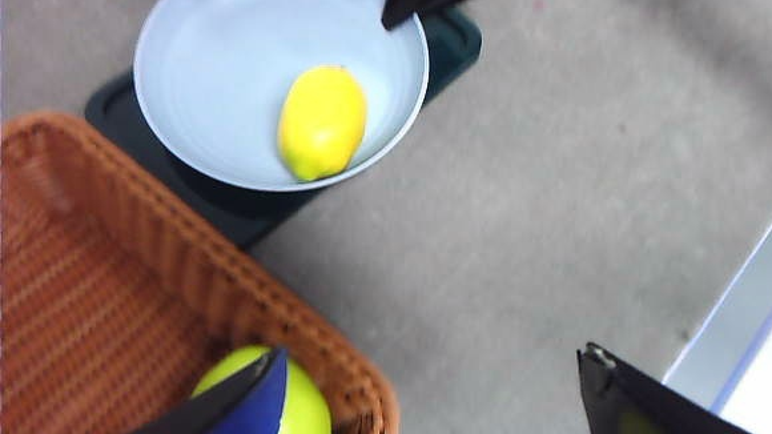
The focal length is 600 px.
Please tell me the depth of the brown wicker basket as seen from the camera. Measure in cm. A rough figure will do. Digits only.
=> 37
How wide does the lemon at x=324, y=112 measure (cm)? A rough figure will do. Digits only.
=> 6
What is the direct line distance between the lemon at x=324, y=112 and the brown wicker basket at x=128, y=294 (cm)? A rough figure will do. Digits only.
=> 17
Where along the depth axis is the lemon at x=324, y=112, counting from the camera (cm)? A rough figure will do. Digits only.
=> 39
